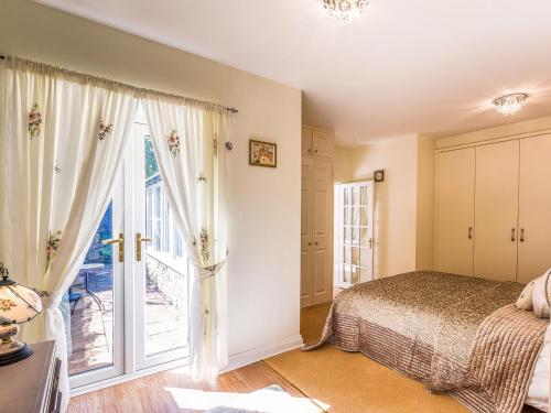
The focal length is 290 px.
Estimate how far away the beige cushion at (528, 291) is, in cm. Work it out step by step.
Opposite edges: (536, 277), (529, 309)
True size ≈ 23.7 cm
Size in the image = sqrt((536 - 529)^2 + (309 - 277)^2) = 33 px
Depth = focal length * true size / size in the image = 290 * 23.7 / 33 = 208.3 cm
